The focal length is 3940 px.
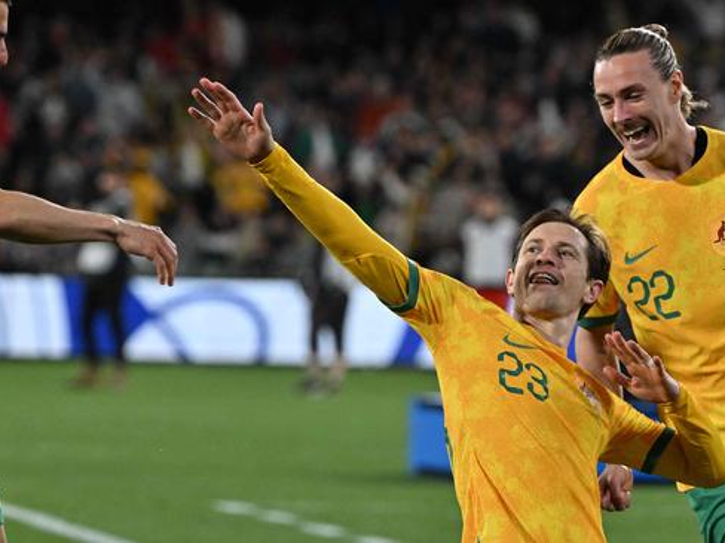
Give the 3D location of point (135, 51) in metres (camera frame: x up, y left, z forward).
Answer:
(3.11, 3.20, 55.64)

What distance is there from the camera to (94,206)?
128 feet

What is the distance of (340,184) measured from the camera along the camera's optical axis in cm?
4588

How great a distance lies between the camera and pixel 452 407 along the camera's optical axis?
36.1ft

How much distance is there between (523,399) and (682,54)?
49.3 meters

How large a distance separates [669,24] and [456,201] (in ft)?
50.3

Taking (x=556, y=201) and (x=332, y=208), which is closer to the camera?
(x=332, y=208)

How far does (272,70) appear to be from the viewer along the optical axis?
5707 cm

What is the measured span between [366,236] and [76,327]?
34.7 m

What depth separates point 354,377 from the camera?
4363cm

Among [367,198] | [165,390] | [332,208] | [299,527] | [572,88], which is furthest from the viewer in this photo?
[572,88]

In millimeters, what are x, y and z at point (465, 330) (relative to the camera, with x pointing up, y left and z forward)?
(-165, -290, 11061)

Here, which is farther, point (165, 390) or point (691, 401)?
point (165, 390)

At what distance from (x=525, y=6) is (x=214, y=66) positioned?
356 inches

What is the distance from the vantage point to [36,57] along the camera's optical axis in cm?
5387

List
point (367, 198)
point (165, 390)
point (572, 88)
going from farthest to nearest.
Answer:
point (572, 88) → point (367, 198) → point (165, 390)

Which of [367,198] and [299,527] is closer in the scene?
[299,527]

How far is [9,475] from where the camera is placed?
25809 mm

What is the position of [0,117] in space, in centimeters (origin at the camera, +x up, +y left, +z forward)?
(194, 457, 4984)

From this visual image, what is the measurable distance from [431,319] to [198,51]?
45023 millimetres

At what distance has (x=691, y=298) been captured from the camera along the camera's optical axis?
1231 cm

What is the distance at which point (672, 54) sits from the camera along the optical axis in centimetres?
1260

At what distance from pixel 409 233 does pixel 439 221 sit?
46cm
